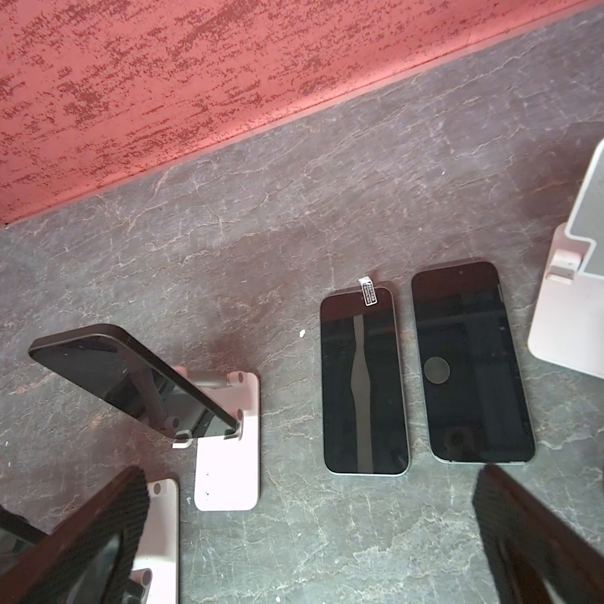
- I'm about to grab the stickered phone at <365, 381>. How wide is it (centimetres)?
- Approx. 6.8 centimetres
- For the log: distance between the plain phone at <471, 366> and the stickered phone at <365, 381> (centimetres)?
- Approx. 8.4 centimetres
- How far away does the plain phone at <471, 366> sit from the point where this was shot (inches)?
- Approx. 10.4 inches
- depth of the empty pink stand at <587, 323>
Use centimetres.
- Approx. 24.6 centimetres
